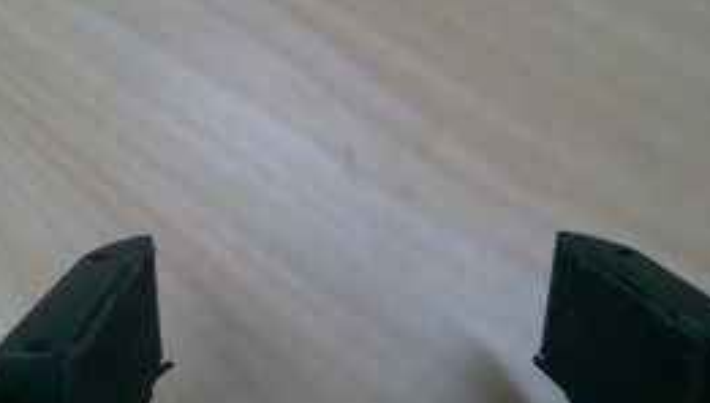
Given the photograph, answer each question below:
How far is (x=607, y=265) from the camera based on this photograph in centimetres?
8.5

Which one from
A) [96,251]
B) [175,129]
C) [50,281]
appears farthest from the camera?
[175,129]

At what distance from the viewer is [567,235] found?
9.5 cm

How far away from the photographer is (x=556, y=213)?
137 millimetres

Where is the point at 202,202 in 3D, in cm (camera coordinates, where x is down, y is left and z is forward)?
(0.0, 3.4, 13.1)

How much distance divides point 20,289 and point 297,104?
0.08m

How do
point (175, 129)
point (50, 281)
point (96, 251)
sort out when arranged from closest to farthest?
1. point (96, 251)
2. point (50, 281)
3. point (175, 129)

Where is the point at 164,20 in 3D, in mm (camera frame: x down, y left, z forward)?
(-50, 53, 161)

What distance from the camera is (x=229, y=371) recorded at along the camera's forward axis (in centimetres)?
11.1

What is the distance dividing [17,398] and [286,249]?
0.235 feet

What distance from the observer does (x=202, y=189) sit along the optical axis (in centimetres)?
13.2

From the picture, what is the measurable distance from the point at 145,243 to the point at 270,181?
50 mm

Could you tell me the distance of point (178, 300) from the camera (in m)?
0.12

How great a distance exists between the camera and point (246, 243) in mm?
126

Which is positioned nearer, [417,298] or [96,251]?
[96,251]

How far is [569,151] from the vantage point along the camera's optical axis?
0.15 meters

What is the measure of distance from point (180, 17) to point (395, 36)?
59 mm

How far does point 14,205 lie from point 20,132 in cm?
2.2

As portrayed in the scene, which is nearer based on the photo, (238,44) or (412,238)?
(412,238)

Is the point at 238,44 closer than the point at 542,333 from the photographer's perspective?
No

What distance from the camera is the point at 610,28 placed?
0.558 ft

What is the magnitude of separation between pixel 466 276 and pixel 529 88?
5.7 cm

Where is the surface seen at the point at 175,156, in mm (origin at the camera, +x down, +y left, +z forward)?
(-11, 43, 137)
